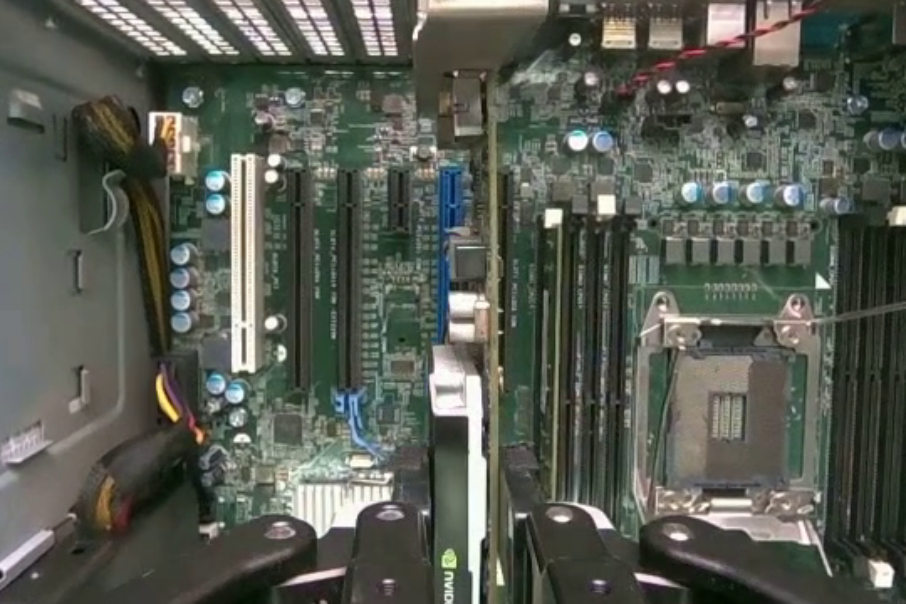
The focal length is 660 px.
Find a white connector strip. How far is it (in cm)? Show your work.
Position in the image: (247, 165)
Opposite edges: (247, 155), (247, 371)
Apparent span = 371 - 155 = 216 px
Actual span ≈ 8.5 cm
Depth = focal length × actual span / apparent span = 660 × 8.5 / 216 = 26.0 cm
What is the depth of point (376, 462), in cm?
27.4
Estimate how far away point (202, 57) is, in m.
0.258
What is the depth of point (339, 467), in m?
0.274
